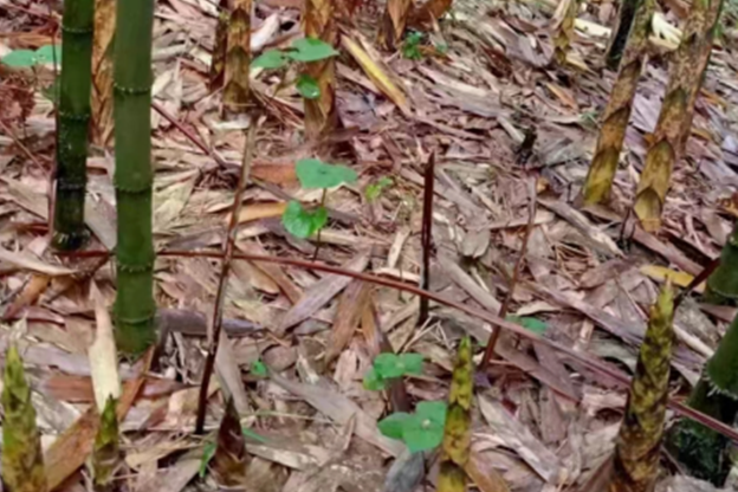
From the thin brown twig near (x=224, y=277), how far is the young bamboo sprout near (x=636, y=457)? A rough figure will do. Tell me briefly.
I'd say 0.6 metres.
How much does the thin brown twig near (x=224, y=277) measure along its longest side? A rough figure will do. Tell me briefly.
I'd guess 0.5 metres.
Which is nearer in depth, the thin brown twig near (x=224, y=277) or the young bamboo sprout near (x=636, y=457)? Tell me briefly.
The young bamboo sprout is closest.
